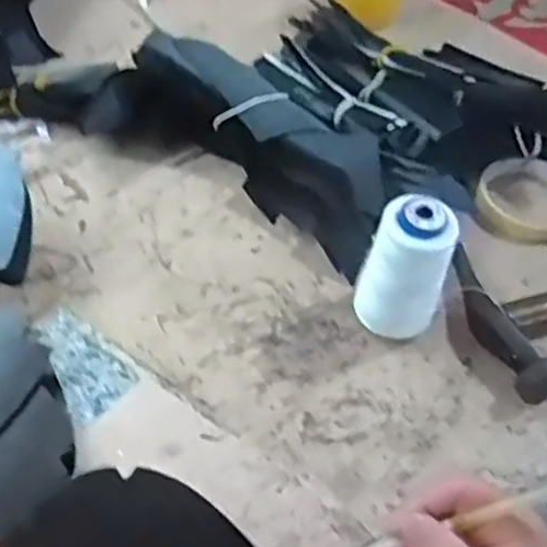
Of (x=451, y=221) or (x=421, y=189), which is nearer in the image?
(x=451, y=221)

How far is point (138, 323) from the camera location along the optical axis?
54.1 centimetres

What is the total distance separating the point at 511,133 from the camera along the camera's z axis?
2.147 ft

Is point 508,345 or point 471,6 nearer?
point 508,345

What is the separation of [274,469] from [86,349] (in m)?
0.151

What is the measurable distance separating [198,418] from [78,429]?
0.075 m

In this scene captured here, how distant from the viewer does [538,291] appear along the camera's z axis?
586 millimetres

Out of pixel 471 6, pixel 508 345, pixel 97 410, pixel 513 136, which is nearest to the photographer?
pixel 97 410

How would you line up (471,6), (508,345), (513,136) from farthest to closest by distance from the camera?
(471,6)
(513,136)
(508,345)

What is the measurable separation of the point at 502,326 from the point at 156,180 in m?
0.299

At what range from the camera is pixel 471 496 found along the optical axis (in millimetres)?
361

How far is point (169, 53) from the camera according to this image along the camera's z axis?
2.065 ft

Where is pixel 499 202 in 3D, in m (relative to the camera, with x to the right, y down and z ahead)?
(0.184, -0.058, 0.631)

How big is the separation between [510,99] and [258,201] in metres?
0.225

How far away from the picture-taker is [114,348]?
50.6cm

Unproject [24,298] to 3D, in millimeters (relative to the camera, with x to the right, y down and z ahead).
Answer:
(-182, 18, 551)

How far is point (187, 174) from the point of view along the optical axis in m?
0.644

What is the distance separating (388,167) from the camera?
1.986 feet

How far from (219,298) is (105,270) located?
0.293 ft

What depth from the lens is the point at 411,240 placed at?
47.9 cm

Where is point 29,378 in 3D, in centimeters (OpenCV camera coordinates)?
(-15.5, 6.7, 47.6)

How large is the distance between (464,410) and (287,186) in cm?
22.1

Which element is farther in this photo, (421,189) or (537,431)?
(421,189)
